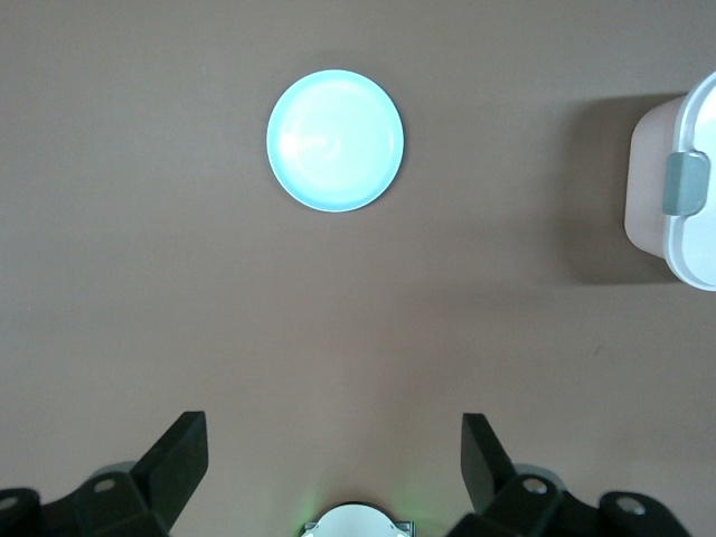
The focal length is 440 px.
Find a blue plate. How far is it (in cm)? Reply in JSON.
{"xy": [333, 137], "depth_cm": 59.4}
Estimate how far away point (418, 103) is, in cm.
58.6
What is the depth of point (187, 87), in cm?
59.4
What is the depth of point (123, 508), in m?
0.099
